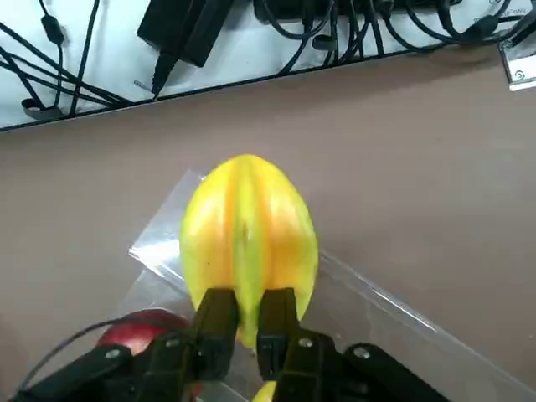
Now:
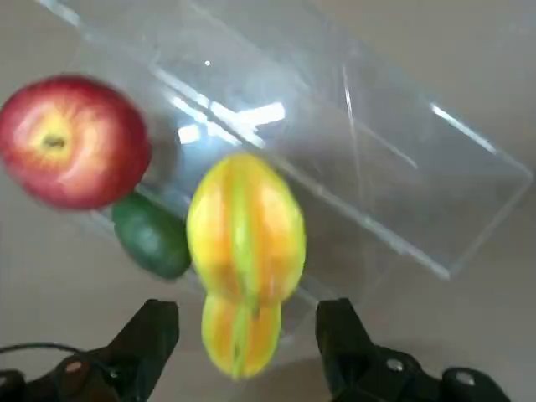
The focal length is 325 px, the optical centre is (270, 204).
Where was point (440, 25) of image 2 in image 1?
[434, 222]
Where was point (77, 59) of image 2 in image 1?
[129, 249]
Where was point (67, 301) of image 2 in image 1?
out of view
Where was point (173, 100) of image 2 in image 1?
hidden
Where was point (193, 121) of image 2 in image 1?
hidden
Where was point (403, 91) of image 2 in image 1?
[410, 275]
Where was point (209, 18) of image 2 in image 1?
hidden
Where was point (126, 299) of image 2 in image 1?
out of view
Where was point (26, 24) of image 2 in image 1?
[91, 222]
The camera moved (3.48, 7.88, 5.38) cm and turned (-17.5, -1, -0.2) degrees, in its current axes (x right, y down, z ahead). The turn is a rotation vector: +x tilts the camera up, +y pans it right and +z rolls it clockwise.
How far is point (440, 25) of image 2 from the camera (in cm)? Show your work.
In image 1: (434, 222)
Lens distortion: small
With the camera's turn undone = (434, 222) rotated by (17.5, 1, 0.2) degrees = (446, 121)
Disparity in y = 121 - 25 = 96 px
Pixels from centre = 121 - 204 = -83 px
Depth = (focal length * move down - pixels from centre * move ahead) / disparity = (325 * 7.88 - (-83) * 5.38) / 96 = (2561 - (-446.54)) / 96 = 3007.54 / 96 = 31.3 cm
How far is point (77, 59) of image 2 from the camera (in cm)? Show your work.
In image 1: (129, 249)
Lens distortion: small
With the camera's turn undone = (129, 249) rotated by (17.5, 1, 0.2) degrees = (135, 148)
Disparity in y = 148 - 59 = 89 px
Pixels from centre = 148 - 204 = -56 px
Depth = (focal length * move down - pixels from centre * move ahead) / disparity = (325 * 7.88 - (-56) * 5.38) / 89 = (2561 - (-301.28)) / 89 = 2862.28 / 89 = 32.2 cm
